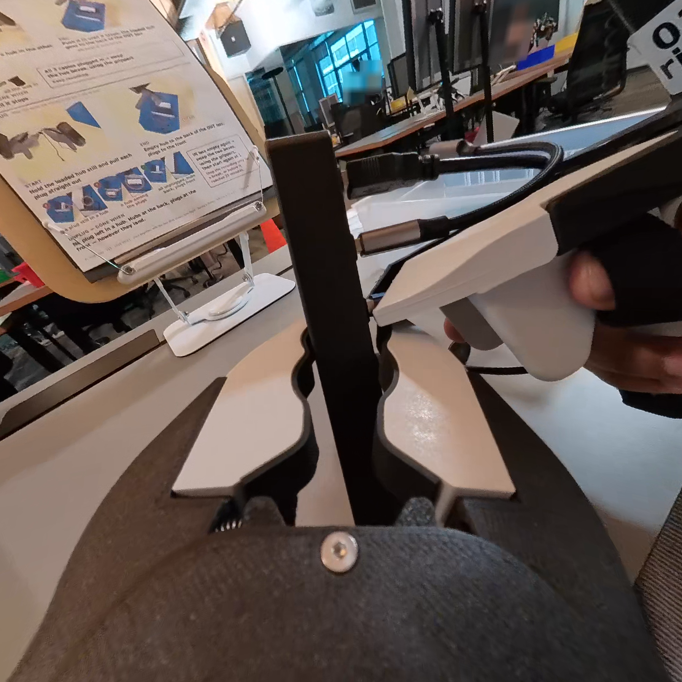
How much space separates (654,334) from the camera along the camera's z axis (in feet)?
0.372

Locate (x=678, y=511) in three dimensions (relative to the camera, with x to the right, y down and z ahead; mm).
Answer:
(164, 83, 146)

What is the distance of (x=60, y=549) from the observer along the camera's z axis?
0.832 ft

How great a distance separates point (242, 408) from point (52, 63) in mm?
559

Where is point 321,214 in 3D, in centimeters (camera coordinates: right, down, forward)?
(-0.6, -4.1, 9.9)

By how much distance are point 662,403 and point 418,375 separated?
12.7 centimetres

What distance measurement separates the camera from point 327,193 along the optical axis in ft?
0.322

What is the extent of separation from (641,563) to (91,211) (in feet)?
1.808

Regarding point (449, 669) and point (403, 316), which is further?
point (403, 316)

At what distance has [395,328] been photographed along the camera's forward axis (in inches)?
4.60

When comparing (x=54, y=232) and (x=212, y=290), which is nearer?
(x=54, y=232)

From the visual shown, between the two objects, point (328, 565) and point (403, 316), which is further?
point (403, 316)

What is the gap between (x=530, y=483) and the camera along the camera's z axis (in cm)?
6.4

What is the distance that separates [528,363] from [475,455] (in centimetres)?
4.9

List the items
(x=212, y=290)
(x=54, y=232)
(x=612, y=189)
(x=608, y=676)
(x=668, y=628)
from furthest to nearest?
(x=212, y=290) > (x=54, y=232) > (x=668, y=628) > (x=612, y=189) > (x=608, y=676)

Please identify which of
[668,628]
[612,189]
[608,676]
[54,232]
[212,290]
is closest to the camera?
[608,676]

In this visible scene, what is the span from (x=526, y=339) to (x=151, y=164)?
481 millimetres

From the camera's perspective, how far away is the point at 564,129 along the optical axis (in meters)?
0.370

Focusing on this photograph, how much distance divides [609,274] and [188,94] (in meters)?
0.545

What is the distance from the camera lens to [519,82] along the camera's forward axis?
2.549m

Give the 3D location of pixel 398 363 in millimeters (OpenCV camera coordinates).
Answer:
(19, 7, 99)

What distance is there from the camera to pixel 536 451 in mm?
70

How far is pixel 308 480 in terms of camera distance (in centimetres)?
7.8
